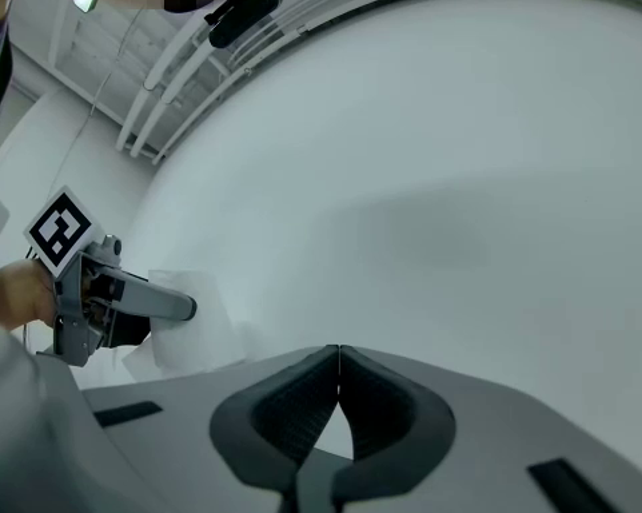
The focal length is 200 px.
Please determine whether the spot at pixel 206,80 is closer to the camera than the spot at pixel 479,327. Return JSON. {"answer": false}
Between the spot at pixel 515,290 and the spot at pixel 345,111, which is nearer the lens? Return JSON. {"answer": "spot at pixel 515,290"}
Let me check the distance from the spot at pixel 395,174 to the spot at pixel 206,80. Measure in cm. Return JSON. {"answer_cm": 169.7}
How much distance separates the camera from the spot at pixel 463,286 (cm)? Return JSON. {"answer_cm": 13.6}
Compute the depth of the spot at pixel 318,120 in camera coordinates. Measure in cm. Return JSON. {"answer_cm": 33.5}
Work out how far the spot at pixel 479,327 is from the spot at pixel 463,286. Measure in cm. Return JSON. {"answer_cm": 3.5}
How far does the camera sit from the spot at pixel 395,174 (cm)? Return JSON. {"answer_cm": 20.6}
